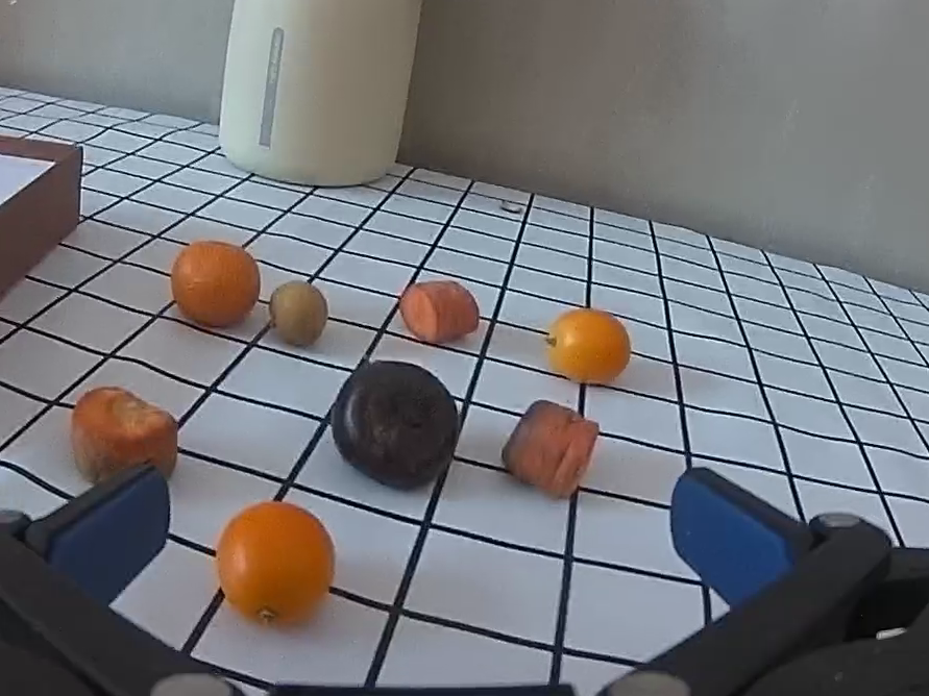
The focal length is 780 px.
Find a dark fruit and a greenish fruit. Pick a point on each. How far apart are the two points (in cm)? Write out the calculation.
Dark fruit: at (394, 423), depth: about 24.8 cm
Greenish fruit: at (296, 313), depth: about 32.2 cm
Gap in the image plane: about 5.5 cm
Depth gap = 32.2 - 24.8 = 7.4 cm
Straight-line distance = sqrt(gap in the image plane^2 + depth gap^2) = sqrt(5.5^2 + 7.4^2) = 9.2 cm
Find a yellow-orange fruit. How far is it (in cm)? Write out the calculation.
Position in the image: (589, 344)
Edges: (546, 346), (631, 346)
Apparent span = 631 - 546 = 85 px
Real span: about 3.7 cm
Depth = focal length * real span / apparent span = 780 * 3.7 / 85 = 34.0 cm
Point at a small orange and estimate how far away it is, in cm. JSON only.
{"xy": [275, 563], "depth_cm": 18.4}
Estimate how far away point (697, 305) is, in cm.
44.7
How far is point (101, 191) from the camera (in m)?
0.457
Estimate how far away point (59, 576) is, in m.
0.073
